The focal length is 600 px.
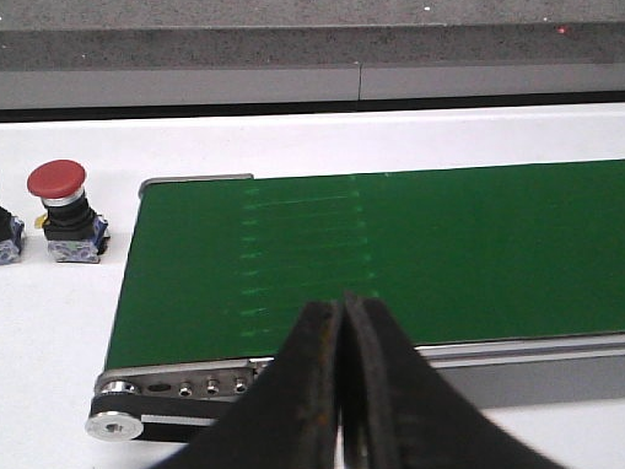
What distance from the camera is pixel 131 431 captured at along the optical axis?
0.32 metres

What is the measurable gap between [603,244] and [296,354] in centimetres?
34.3

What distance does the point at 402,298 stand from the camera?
0.35 metres

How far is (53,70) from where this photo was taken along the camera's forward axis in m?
0.57

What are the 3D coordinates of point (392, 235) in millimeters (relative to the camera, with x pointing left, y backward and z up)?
(-52, -391, 0)

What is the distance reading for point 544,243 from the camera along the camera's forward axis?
38.3 centimetres

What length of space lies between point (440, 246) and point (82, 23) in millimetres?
384

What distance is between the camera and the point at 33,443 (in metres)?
0.37

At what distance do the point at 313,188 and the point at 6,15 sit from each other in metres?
0.35

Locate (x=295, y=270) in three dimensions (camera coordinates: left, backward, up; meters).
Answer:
(0.010, -0.371, -0.022)

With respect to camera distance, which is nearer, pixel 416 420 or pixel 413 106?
pixel 416 420

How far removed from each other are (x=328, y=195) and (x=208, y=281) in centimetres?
10.6

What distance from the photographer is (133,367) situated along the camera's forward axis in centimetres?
32.4

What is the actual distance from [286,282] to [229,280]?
0.114ft

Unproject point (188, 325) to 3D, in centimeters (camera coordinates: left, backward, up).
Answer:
(6.9, -34.4, -5.1)

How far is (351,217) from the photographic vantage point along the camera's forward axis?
40.3 cm

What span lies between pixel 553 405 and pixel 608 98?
37.9cm

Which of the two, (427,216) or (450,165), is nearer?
(427,216)

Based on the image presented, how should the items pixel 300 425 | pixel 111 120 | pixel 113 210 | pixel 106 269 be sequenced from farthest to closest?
pixel 111 120 → pixel 113 210 → pixel 106 269 → pixel 300 425

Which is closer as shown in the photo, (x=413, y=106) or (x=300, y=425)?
(x=300, y=425)

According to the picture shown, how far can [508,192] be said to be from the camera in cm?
41.8

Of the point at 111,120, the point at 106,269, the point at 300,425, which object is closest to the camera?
the point at 300,425

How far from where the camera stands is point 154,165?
0.55 m
